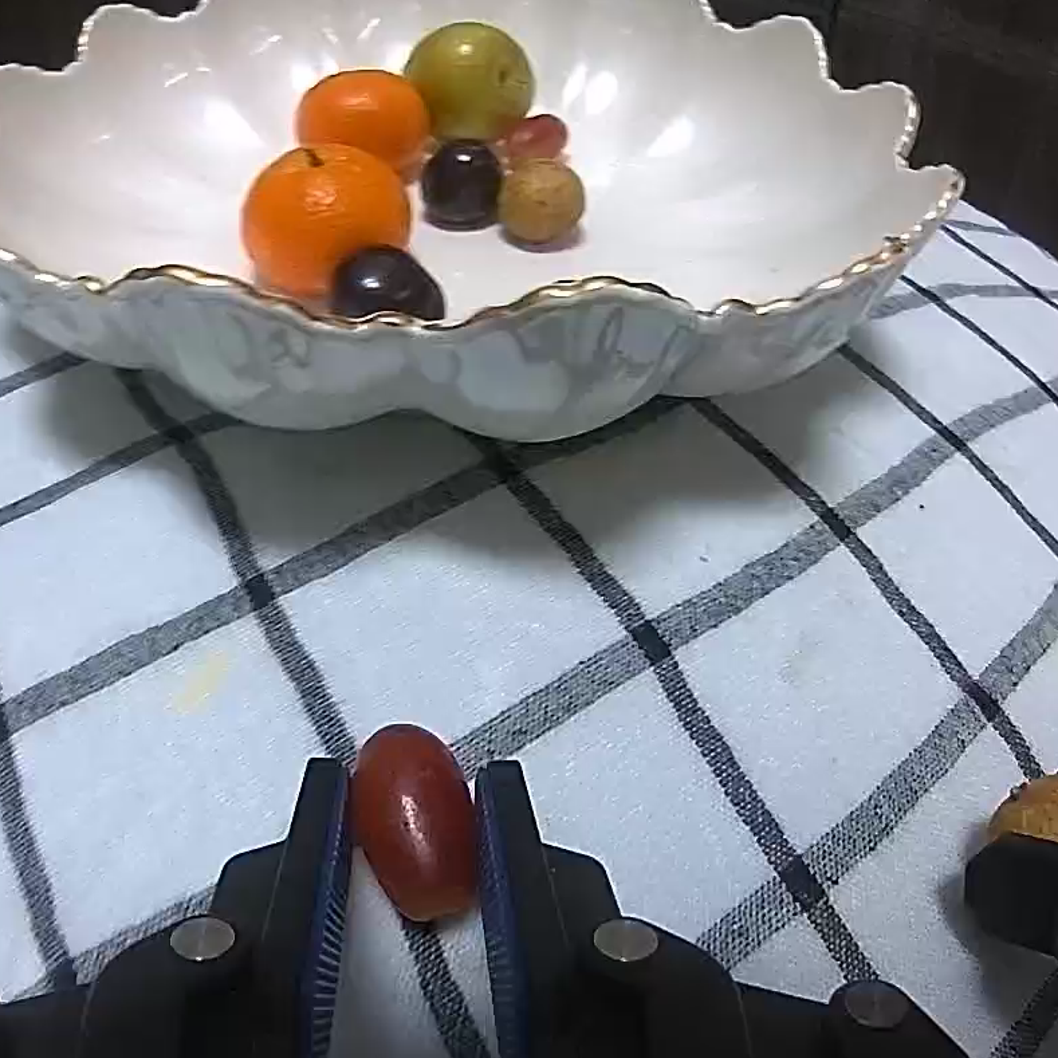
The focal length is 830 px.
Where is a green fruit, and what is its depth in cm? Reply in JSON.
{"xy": [469, 77], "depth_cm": 24.3}
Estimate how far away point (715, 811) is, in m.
0.13
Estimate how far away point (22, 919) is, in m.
0.12
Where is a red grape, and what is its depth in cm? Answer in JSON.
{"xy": [412, 841], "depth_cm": 11.1}
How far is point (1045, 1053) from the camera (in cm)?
9.6
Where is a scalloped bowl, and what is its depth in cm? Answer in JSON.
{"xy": [758, 201], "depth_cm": 23.4}
